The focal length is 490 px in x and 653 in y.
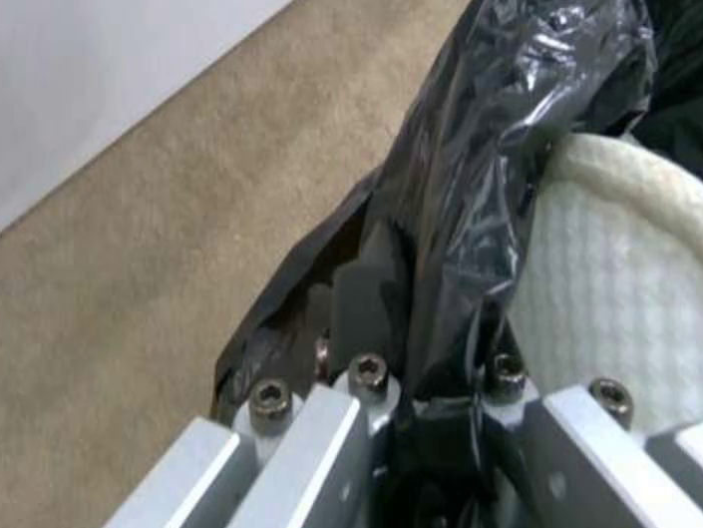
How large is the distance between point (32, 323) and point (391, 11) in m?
0.662

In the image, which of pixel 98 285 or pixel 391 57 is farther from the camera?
pixel 391 57

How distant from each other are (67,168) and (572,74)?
0.533 meters

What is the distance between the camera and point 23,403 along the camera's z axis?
447 millimetres

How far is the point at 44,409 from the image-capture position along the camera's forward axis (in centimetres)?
45.2

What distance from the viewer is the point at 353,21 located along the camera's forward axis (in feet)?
2.681

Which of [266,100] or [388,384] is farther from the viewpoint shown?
[266,100]

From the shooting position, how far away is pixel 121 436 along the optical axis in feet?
1.530

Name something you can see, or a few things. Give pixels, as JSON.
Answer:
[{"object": "waffle-textured slipper", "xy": [681, 294]}]

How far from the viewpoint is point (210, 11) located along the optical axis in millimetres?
580

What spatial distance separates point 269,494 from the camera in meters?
0.070

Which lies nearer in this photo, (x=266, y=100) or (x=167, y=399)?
(x=167, y=399)

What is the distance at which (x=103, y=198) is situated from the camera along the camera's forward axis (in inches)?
21.48

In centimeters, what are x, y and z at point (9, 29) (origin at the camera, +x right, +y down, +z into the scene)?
(-25.4, -13.1, 36.5)

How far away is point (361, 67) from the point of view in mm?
783

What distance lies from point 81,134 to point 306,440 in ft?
1.691

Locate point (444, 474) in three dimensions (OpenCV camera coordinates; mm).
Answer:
(18, 30, 94)

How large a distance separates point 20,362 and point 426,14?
75.5cm
